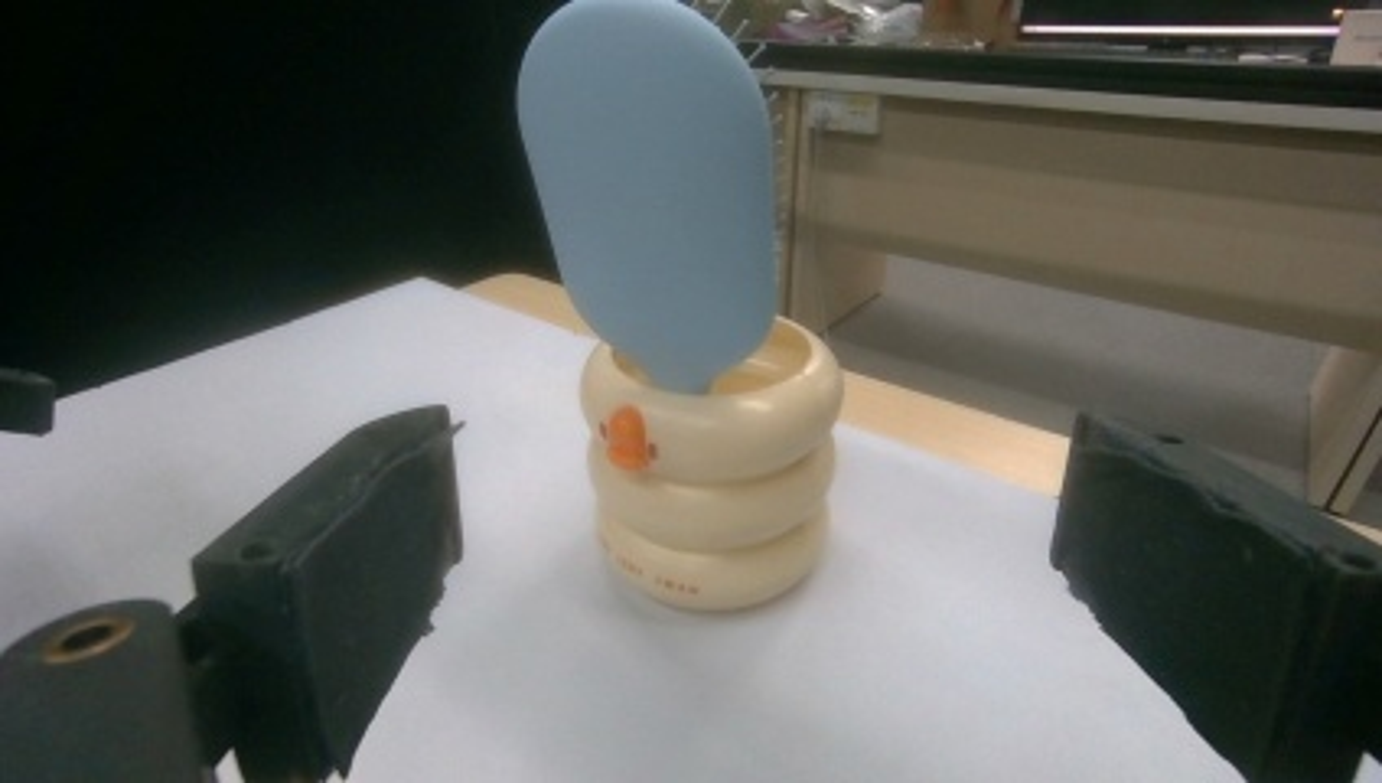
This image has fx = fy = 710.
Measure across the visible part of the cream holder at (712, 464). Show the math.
Physical size ≈ 9.5 cm
Edge pixels: (595, 488), (833, 453)
Size in pixels = √((833 - 595)² + (488 - 453)²) = 241 px
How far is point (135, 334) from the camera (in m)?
1.011
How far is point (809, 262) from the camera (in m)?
1.854
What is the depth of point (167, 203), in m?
1.000
